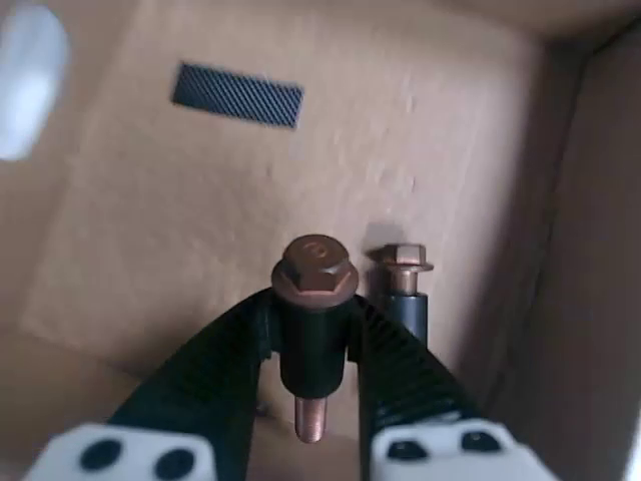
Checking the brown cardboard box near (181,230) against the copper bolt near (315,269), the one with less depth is the copper bolt.
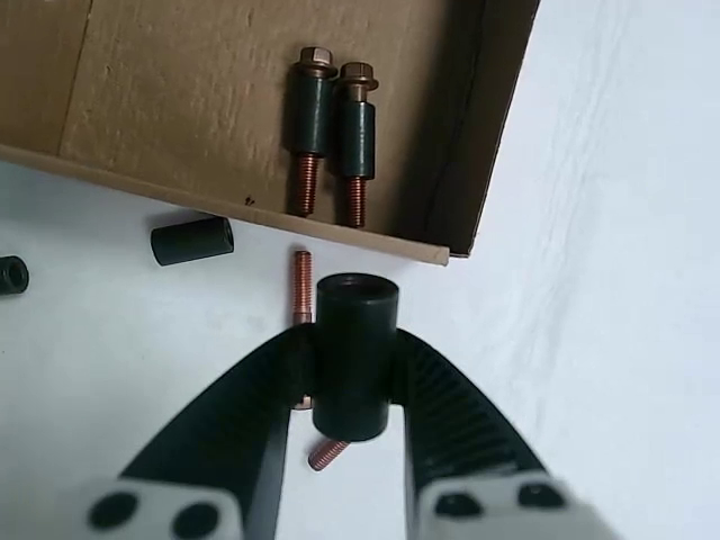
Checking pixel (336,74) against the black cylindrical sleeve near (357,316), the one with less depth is the black cylindrical sleeve near (357,316).
